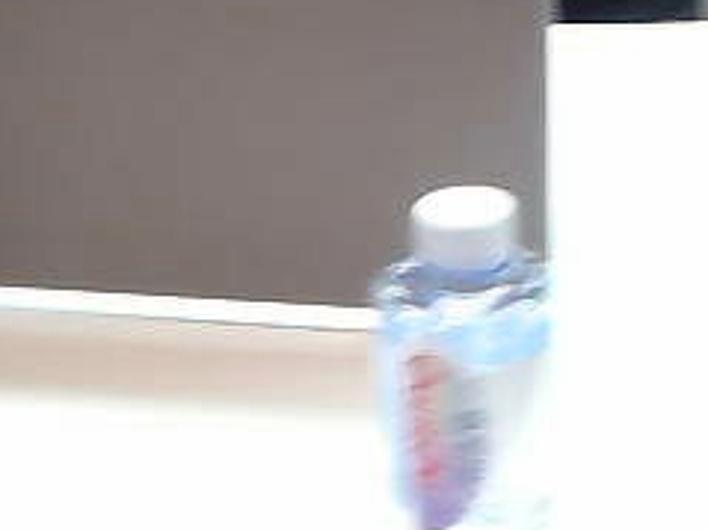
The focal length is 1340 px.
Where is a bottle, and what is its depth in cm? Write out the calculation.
Location: (466, 306)
Opposite edges: (401, 499), (547, 494)
Span in the image = √((547 - 401)² + (499 - 494)²) = 146 px
True span ≈ 5.2 cm
Distance from the camera = focal length · true span / span in the image = 1340 · 5.2 / 146 = 47.7 cm
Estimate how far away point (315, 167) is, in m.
0.81
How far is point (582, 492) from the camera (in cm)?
68.4
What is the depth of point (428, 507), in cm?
45.6
